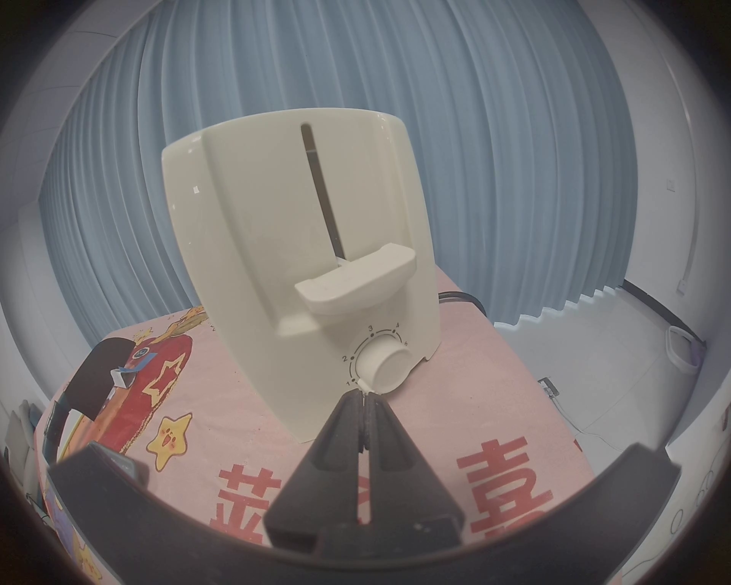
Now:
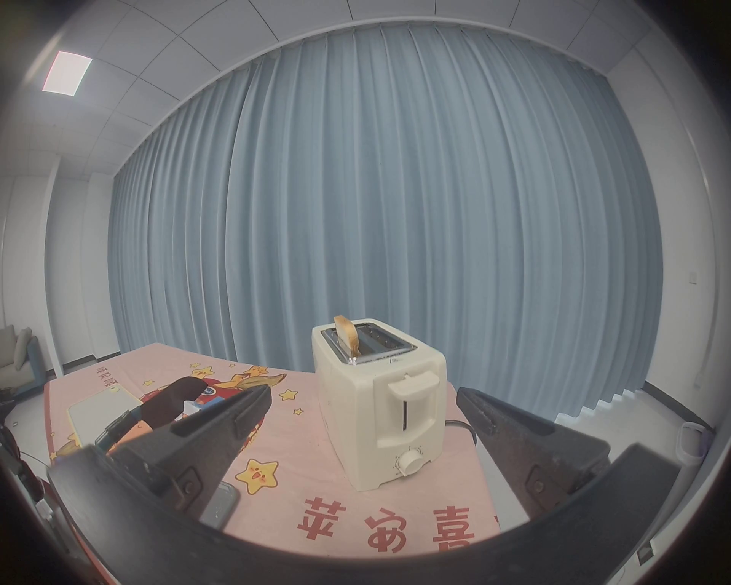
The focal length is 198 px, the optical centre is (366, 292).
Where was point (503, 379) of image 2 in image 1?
[484, 273]
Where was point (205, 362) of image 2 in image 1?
[147, 326]
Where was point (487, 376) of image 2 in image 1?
[467, 271]
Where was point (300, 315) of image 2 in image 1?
hidden
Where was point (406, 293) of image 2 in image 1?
hidden
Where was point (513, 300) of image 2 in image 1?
[484, 183]
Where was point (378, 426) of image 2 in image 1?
[258, 270]
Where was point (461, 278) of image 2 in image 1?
[421, 161]
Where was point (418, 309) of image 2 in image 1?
hidden
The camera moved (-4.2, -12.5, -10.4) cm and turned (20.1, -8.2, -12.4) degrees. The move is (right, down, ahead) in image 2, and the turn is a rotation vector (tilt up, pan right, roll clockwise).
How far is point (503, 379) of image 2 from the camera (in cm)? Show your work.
Same point in image 1: (484, 273)
Lens distortion: too large to triangulate
Depth: about 88.6 cm
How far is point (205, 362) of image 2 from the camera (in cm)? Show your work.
Same point in image 1: (147, 326)
Lens distortion: too large to triangulate
Depth: about 51.0 cm
